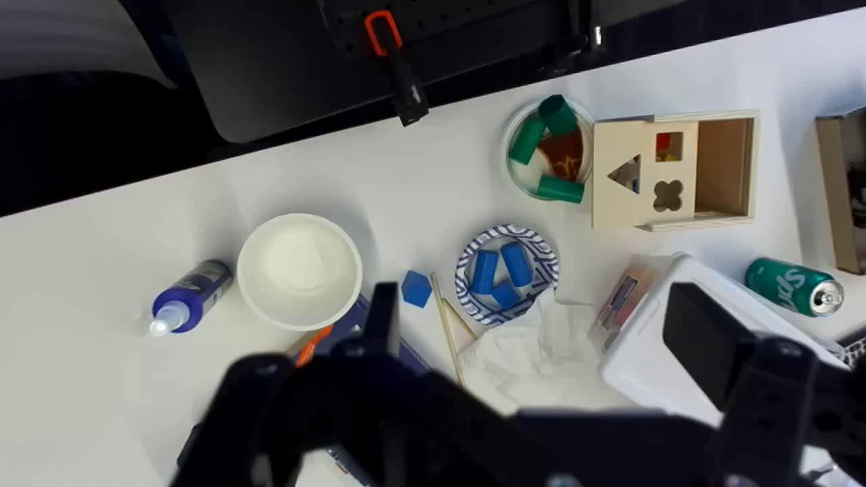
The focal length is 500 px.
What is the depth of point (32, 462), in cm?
69.0
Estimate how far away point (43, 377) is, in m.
0.67
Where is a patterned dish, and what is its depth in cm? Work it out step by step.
Position in the image: (479, 306)
Edges: (462, 305), (543, 239)
Apparent size = sqrt((543 - 462)**2 + (305 - 239)**2) = 104 px
Actual size ~ 15.0 cm
Depth = focal length * actual size / apparent size = 500 * 15.0 / 104 = 72.1 cm
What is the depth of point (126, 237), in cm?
64.5
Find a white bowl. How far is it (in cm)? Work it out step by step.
Position in the image: (299, 261)
Edges: (237, 272), (361, 272)
Apparent size = 361 - 237 = 124 px
Actual size ~ 15.6 cm
Depth = focal length * actual size / apparent size = 500 * 15.6 / 124 = 62.9 cm
